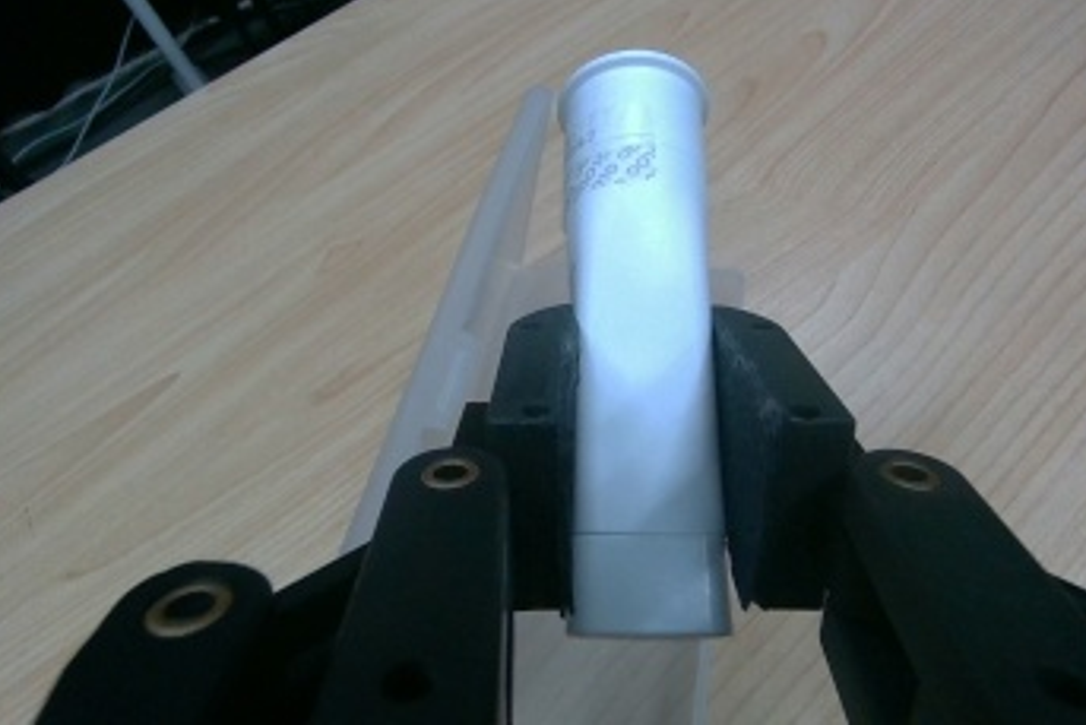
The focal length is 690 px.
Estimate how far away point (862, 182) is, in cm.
24.1
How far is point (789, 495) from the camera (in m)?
0.077
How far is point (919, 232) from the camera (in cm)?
22.4
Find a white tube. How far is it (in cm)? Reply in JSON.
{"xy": [634, 330], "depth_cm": 9.9}
